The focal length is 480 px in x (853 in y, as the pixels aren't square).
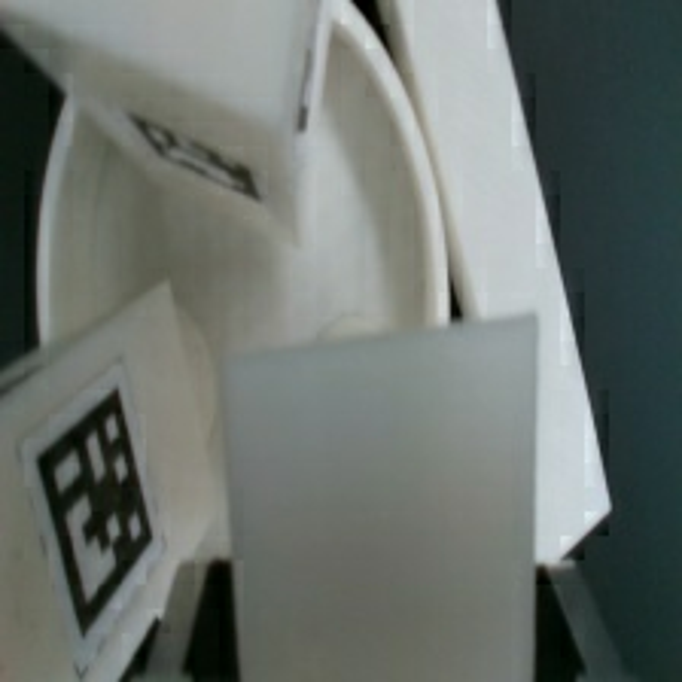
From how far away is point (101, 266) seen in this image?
0.13m

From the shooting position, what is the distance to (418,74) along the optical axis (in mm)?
110

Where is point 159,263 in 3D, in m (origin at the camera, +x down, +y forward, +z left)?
(-0.012, 0.139, 0.053)

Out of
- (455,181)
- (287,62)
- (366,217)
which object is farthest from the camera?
(366,217)

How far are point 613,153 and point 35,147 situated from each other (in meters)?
0.17

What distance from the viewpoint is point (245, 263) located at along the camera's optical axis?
139mm

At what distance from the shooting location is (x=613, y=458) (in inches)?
6.23

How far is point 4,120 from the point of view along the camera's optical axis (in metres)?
0.14

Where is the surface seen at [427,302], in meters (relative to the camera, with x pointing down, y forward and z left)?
(-0.005, 0.126, -0.021)

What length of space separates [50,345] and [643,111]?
16.7 cm

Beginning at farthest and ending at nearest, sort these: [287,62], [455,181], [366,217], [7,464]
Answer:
[366,217], [455,181], [7,464], [287,62]

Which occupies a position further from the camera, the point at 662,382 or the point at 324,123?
the point at 662,382

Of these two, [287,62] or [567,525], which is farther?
[567,525]

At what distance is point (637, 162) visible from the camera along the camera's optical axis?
0.477 ft

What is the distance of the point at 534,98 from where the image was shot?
0.14m

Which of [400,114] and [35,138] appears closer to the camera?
[400,114]

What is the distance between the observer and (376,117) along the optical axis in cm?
12.8

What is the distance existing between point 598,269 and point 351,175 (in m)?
0.08

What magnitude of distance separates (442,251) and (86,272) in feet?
0.31

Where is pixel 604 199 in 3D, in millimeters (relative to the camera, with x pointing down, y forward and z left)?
(-23, 146, -78)

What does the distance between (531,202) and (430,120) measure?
2.7 cm

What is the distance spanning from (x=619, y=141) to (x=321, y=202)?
0.09m

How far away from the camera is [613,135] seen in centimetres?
14.4
